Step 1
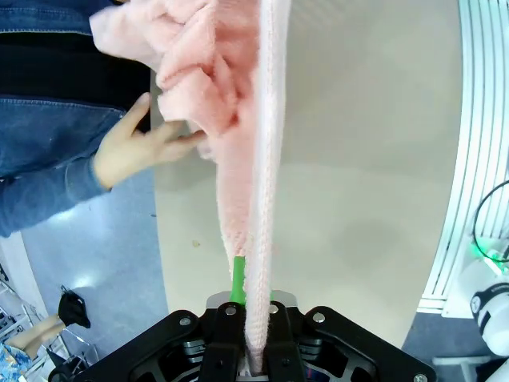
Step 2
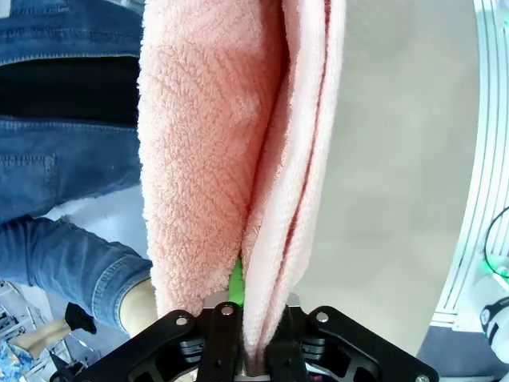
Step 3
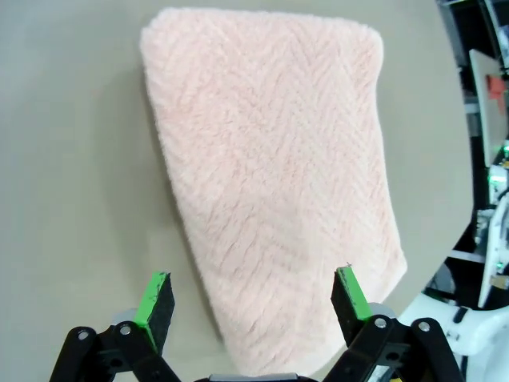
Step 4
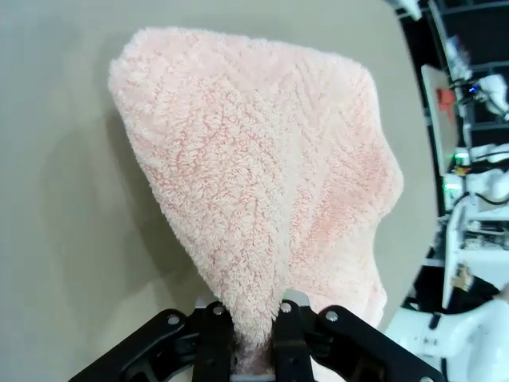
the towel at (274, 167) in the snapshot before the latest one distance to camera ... 17 centimeters
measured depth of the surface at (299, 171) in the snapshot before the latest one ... 18 centimeters
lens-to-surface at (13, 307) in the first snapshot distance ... 314 centimeters
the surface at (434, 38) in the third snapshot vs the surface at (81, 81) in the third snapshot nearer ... the surface at (81, 81) in the third snapshot
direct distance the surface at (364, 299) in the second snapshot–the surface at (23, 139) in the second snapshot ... 69 centimeters
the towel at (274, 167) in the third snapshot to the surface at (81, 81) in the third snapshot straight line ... 14 centimeters
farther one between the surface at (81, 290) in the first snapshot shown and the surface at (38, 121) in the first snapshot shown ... the surface at (81, 290) in the first snapshot shown
